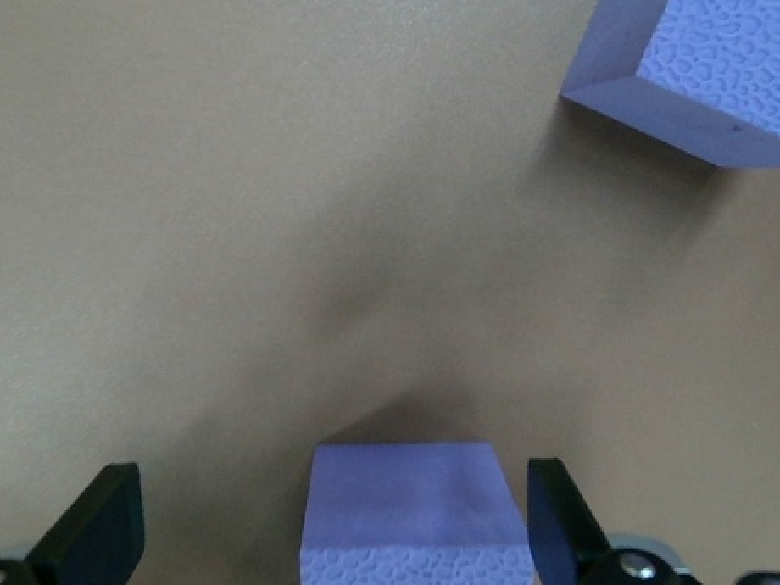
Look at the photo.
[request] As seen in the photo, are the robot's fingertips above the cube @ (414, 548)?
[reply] yes
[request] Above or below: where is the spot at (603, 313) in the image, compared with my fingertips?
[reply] above
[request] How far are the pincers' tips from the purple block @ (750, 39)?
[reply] roughly 14.3 cm
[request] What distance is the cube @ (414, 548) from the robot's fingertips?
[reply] roughly 2.9 cm
